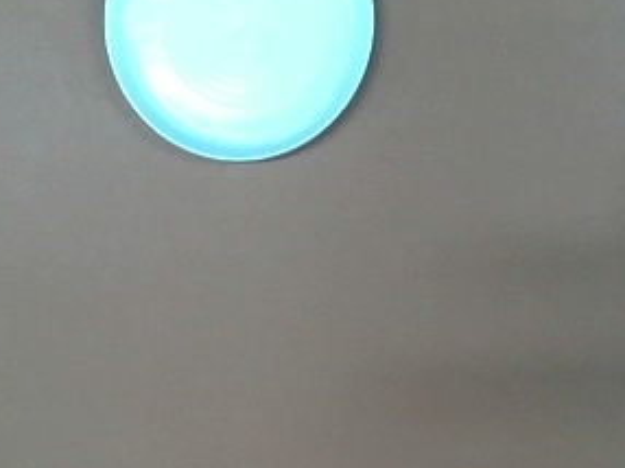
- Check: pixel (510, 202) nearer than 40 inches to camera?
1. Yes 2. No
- 1
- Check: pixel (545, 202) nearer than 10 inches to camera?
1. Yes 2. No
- 2
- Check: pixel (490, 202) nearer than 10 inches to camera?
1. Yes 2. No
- 2
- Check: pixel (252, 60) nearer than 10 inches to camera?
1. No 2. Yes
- 1
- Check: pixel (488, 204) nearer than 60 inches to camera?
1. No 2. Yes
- 2
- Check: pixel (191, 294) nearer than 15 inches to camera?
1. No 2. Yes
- 1
